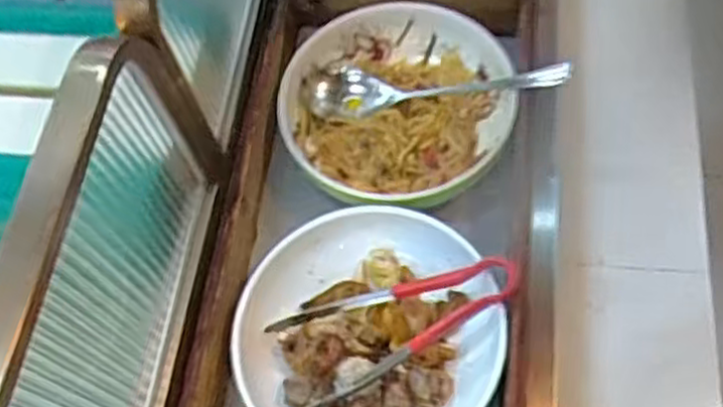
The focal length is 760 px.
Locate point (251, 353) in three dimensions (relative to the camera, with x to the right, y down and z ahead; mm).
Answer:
(-104, 141, 729)

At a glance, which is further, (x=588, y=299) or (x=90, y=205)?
(x=588, y=299)

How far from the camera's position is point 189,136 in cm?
70.8

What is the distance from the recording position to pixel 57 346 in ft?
2.186

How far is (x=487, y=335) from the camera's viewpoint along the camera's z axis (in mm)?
702

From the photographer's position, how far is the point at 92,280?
697 mm

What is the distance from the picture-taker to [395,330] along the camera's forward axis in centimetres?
72.5

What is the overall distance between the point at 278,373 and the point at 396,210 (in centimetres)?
18.8

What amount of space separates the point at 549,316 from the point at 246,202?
0.379 metres

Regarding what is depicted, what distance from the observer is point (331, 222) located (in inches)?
29.19

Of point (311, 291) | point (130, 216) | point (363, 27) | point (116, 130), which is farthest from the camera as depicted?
point (363, 27)

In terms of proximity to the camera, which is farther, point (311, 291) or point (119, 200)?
point (311, 291)

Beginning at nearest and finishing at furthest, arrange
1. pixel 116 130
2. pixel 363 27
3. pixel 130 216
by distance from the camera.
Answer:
pixel 116 130 < pixel 130 216 < pixel 363 27

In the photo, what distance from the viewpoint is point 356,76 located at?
850 mm

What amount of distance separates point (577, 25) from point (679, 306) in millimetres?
439

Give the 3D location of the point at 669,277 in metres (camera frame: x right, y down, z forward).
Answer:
(0.369, 0.089, 0.891)

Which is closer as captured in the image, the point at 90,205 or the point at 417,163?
the point at 90,205

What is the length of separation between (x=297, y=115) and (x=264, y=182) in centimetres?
8.6

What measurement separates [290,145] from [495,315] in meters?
0.282

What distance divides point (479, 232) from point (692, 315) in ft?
0.950

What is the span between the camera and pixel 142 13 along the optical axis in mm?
585

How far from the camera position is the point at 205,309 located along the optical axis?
719 mm

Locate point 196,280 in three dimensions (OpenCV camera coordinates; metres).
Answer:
(-0.152, 0.071, 0.719)
